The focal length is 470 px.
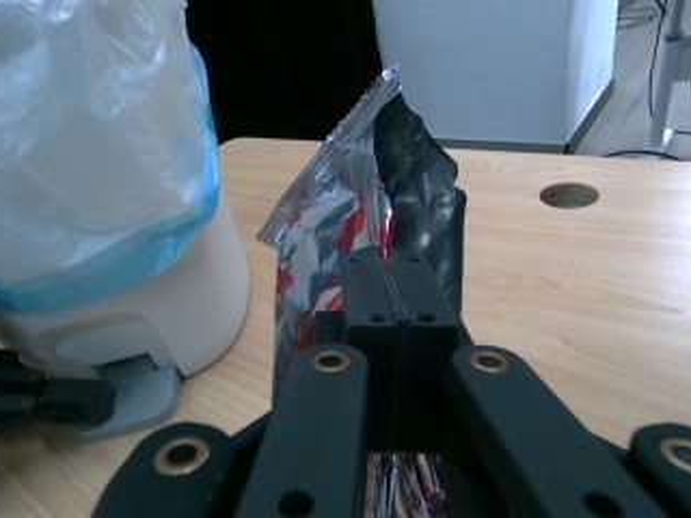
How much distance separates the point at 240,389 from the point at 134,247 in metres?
0.119

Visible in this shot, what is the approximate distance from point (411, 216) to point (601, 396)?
184 mm

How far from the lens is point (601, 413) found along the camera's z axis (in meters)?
0.248

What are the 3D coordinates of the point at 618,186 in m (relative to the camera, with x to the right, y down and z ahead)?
(0.245, -0.065, 0.422)

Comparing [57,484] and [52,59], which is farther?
[57,484]

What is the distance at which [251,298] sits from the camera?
1.312 feet

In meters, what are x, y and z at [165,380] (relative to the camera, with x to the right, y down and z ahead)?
(-0.123, 0.083, 0.318)

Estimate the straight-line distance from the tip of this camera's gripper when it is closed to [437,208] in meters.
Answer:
0.049

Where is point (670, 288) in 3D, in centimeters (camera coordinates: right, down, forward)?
(21.4, 1.9, 30.9)

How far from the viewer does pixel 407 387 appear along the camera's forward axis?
82 millimetres

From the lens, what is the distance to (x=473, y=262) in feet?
1.234

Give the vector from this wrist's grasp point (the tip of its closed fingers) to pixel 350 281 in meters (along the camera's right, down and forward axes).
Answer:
(-0.006, -0.002, -0.016)

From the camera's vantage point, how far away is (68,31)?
20.7cm

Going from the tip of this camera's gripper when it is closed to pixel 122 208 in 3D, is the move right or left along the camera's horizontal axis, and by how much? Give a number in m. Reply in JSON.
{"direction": "left", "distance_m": 0.125}

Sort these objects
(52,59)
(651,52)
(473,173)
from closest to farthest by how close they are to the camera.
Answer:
(52,59), (473,173), (651,52)

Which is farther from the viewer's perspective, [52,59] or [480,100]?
[480,100]

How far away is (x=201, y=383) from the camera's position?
1.074 ft

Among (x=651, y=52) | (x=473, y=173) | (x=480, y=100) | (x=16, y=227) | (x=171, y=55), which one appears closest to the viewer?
(x=16, y=227)

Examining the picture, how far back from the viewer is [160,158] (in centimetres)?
24.8

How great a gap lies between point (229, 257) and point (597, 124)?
2031 millimetres

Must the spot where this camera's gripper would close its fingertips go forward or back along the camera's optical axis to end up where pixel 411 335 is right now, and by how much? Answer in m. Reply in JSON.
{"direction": "back", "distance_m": 0.032}

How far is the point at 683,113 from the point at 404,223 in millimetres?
2240

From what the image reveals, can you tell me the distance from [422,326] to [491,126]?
75.19 inches

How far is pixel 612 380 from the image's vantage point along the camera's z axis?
26.2 centimetres

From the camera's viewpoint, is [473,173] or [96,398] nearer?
[96,398]

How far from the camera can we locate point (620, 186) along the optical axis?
1.381 feet

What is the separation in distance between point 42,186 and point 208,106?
0.113 m
